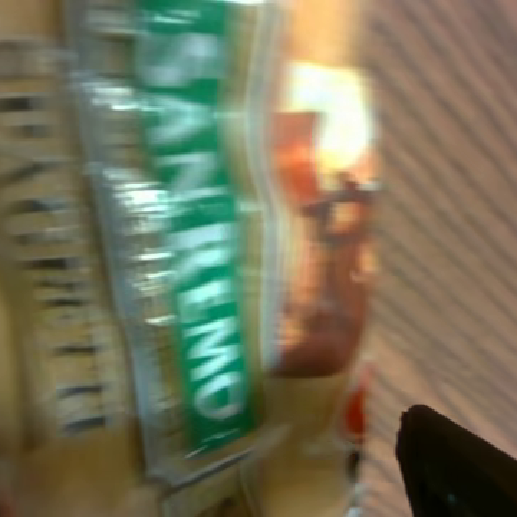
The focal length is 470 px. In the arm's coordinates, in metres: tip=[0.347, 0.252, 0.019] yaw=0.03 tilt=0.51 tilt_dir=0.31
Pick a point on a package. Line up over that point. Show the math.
Package: at (138, 185)
Going straight down, the gripper lands at: (165, 371)
Offset right in the picture ≈ -0.013 m
Offset up in the picture ≈ 0.049 m
Picture right, in the arm's axes = (cos(yaw), sin(yaw)) = (cos(0.03), sin(0.03)) = (1.000, 0.030)
Picture up, in the arm's axes = (-sin(yaw), cos(yaw)) = (-0.030, 1.000)
Move = offset right × picture right + offset up × picture up = -0.013 × (1.000, 0.030) + 0.049 × (-0.030, 1.000) = (-0.014, 0.049) m
Target = tip + move = (0.347, 0.252) + (-0.014, 0.049) = (0.333, 0.301) m
Distance to move = √((-0.014)² + 0.049²) = 0.051 m
Already lined up (within 0.02 m)? 0.051 ≥ 0.02, so no
